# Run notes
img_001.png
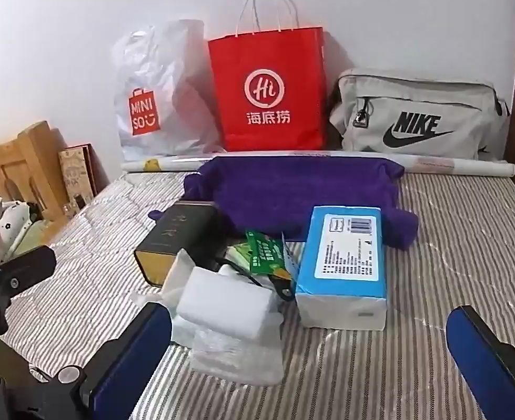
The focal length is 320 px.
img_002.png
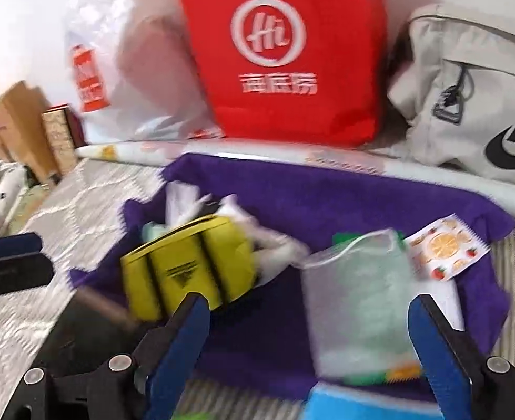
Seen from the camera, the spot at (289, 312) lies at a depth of 25.6 cm.
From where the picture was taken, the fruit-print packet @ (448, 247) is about 24.1 cm away.
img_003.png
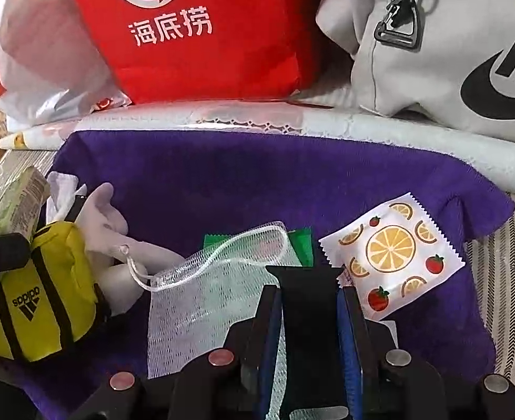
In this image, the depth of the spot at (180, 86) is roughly 31.0 cm.
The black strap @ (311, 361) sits 10.7 cm from the camera.
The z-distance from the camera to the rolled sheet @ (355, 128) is 19.7 cm.
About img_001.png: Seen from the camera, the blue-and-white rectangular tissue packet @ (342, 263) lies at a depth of 32.5 cm.
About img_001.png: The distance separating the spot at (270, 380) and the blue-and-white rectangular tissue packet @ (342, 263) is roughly 14.1 cm.
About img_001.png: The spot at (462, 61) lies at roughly 58.4 cm from the camera.
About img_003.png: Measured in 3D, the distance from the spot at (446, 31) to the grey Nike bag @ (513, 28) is 4.5 cm.
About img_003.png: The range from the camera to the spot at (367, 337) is 8.3 cm.
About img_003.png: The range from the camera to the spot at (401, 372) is 6.5 cm.
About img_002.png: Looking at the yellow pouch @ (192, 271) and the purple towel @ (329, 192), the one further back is the purple towel.
